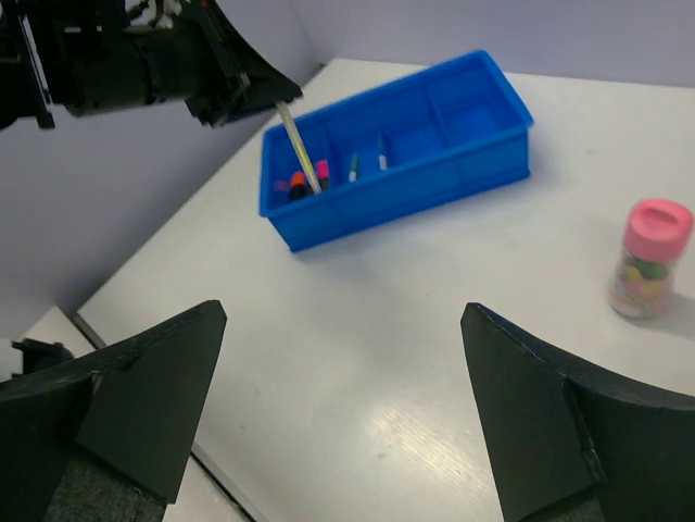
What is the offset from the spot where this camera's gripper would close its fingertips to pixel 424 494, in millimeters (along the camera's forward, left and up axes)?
(219, -64, -186)

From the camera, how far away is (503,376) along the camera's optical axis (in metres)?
0.108

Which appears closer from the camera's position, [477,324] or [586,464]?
[586,464]

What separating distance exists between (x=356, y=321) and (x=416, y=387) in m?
0.108

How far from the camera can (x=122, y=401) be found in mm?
88

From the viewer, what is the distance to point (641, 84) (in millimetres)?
573

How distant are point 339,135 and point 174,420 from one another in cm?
60.6

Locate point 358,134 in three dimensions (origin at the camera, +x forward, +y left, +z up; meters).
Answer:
(0.672, -0.003, 0.195)

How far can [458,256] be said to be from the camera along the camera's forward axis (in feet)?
1.655

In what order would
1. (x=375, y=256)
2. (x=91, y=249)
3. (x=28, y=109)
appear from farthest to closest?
(x=91, y=249) > (x=375, y=256) > (x=28, y=109)

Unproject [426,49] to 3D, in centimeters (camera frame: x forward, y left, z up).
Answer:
(74.9, -12.2, 36.8)

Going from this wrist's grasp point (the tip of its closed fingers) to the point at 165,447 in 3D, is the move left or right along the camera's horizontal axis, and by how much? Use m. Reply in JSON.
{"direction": "left", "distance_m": 0.043}

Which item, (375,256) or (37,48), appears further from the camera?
(375,256)

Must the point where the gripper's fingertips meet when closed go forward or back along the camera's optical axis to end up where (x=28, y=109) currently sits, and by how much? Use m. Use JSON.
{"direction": "forward", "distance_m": 0.123}

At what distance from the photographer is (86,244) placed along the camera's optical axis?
0.700m

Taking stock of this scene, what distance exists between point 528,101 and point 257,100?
1.400 ft

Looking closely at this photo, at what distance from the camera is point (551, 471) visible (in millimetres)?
81

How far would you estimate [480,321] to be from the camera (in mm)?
129

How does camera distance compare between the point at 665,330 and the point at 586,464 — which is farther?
the point at 665,330

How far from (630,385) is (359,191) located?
0.461 meters

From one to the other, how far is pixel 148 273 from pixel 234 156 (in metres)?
0.308

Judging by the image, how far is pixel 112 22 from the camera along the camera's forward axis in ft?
0.939

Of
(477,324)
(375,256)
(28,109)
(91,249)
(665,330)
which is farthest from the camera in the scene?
(91,249)

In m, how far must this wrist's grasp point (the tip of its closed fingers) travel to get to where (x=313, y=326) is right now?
0.371

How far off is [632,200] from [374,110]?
1.202 feet

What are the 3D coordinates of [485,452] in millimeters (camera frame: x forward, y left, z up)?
(372, -113, -171)

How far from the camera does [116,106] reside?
0.314 metres
